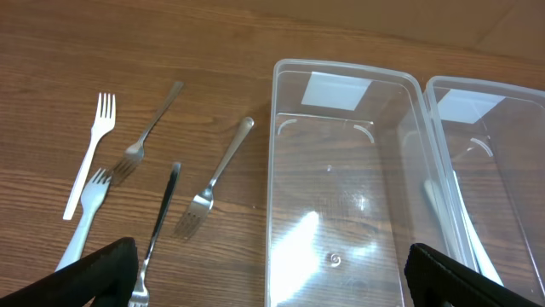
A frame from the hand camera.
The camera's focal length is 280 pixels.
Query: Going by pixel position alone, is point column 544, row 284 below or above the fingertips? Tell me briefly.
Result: In the picture, point column 544, row 284 is below the fingertips.
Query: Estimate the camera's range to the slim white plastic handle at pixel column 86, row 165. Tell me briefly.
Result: Roughly 0.347 m.
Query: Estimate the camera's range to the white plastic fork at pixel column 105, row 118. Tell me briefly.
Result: Roughly 0.379 m.
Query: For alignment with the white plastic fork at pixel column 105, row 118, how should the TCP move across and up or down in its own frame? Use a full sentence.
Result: It's 0.233 m to the left and 0.050 m down in the gripper's frame.
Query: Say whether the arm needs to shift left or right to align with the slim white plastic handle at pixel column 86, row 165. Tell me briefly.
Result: That's left.
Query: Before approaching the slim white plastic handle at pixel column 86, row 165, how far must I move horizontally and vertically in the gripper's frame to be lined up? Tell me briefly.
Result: Shift 0.236 m to the left and 0.093 m down.
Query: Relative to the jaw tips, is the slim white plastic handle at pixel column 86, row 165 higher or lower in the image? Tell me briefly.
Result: The slim white plastic handle at pixel column 86, row 165 is higher in the image.
